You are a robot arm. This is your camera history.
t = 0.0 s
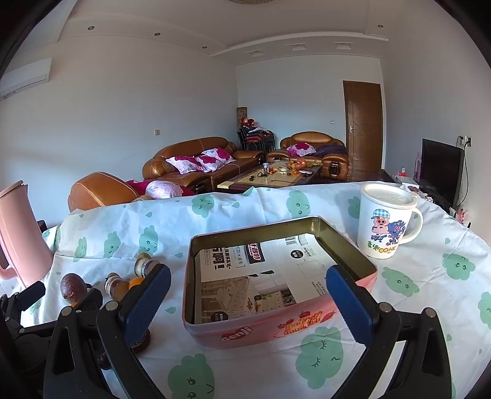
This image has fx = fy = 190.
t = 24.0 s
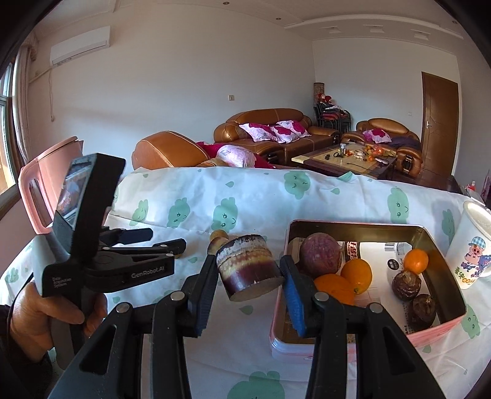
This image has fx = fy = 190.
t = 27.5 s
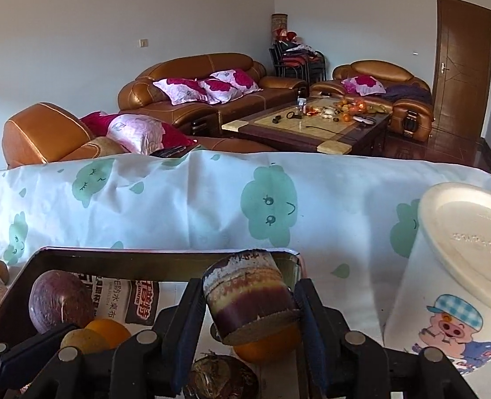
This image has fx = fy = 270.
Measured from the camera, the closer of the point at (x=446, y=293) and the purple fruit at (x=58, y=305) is the point at (x=446, y=293).
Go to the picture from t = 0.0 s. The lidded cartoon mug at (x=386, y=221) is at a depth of 0.21 m.
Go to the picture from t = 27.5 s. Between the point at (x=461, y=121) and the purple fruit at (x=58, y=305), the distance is 4.46 m.
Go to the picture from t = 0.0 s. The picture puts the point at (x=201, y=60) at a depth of 2.86 m.
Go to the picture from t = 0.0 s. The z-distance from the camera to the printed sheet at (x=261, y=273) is 0.24 m.
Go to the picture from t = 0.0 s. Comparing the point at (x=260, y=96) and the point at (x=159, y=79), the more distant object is the point at (x=260, y=96).
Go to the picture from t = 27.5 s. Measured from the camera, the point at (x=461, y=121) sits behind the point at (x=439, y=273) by 2.82 m.
